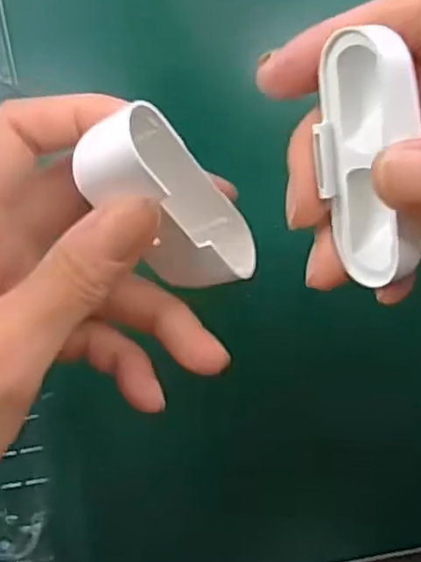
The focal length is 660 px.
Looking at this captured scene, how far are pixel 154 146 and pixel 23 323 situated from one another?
0.205 ft

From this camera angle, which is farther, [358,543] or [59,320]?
[358,543]

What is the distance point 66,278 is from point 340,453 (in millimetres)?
208

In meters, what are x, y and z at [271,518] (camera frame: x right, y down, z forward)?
(0.029, 0.113, 0.339)

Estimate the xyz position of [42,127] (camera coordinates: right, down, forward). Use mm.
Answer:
(-49, -44, 185)

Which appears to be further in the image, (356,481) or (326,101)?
(356,481)

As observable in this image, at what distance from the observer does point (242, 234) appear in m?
0.212

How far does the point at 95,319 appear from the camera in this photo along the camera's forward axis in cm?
22.0

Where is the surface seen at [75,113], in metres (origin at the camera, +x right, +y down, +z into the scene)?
(-0.039, -0.049, 0.187)

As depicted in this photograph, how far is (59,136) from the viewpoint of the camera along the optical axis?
0.618 feet

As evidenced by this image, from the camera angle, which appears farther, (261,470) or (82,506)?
(261,470)

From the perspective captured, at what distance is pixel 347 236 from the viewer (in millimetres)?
185

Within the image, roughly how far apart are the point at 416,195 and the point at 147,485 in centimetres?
22.3

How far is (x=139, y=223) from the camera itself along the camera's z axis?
17.8 centimetres

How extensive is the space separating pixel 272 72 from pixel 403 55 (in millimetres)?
34

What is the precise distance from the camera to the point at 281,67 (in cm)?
17.5

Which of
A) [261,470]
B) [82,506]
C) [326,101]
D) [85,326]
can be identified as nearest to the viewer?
[326,101]

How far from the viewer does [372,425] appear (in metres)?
0.337

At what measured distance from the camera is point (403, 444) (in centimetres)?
33.1

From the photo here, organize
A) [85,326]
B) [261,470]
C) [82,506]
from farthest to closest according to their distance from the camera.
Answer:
[261,470], [82,506], [85,326]

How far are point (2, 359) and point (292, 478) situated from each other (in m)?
0.215

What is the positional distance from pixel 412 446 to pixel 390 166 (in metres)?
0.212

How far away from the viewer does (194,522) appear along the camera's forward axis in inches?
13.13
